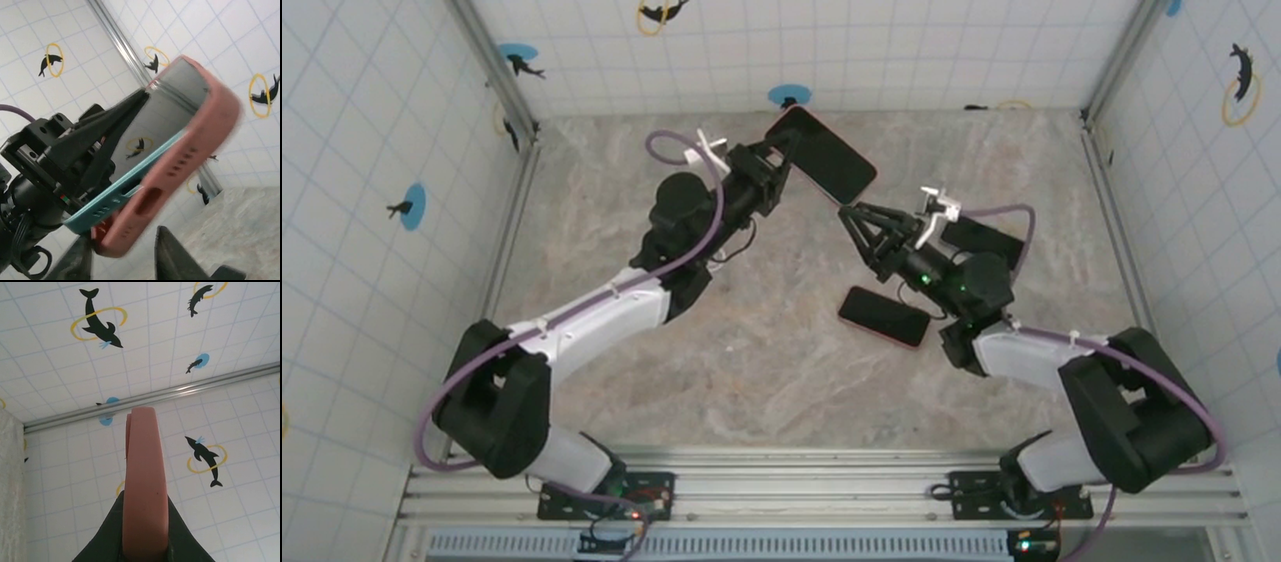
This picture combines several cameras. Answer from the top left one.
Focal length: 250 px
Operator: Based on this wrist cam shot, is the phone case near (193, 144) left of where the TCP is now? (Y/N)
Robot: N
